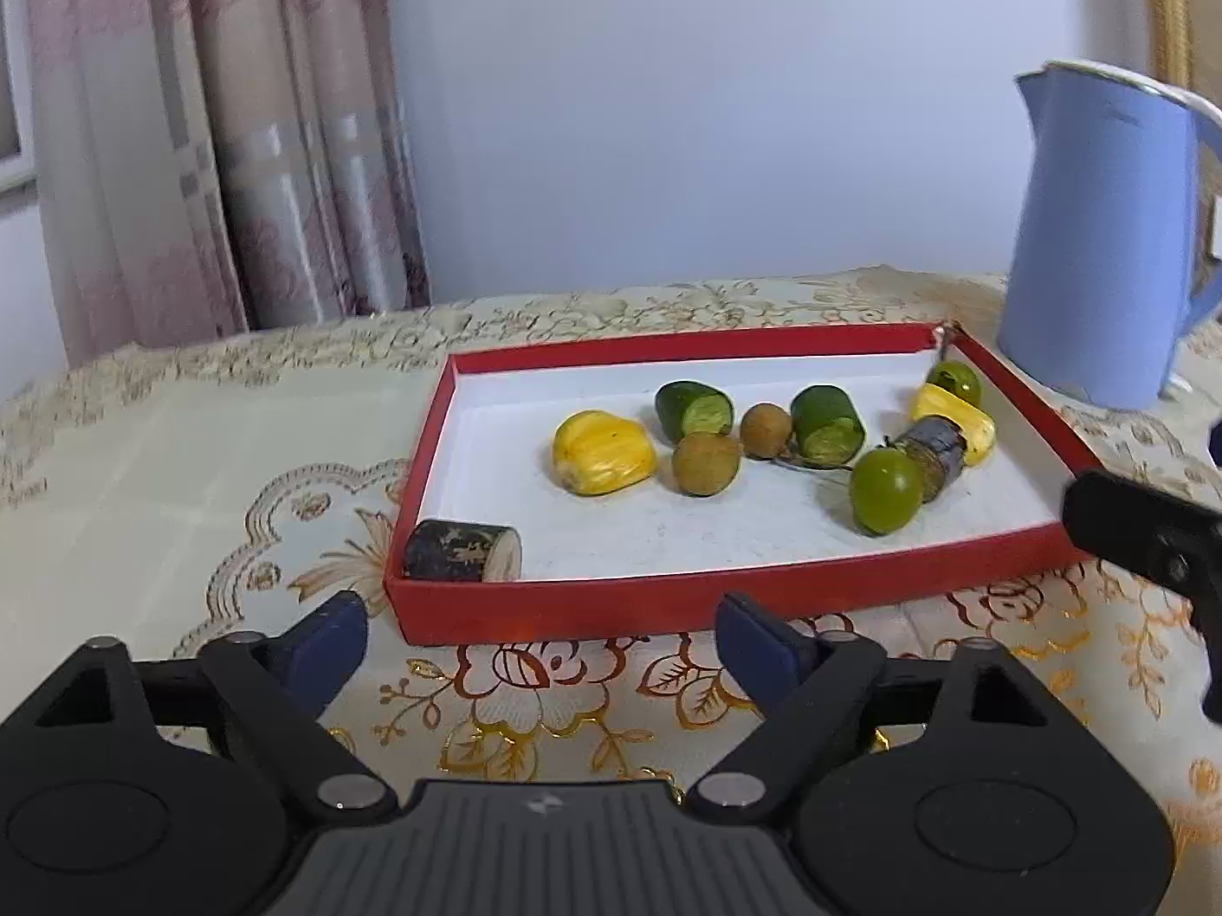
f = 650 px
The yellow pod won't move. To reach it, does the red tray @ (548, 613) go up or down in the image?
up
The gripper's maximum opening is 1 in. Is the yellow pod too wide to go between the fingers?
yes
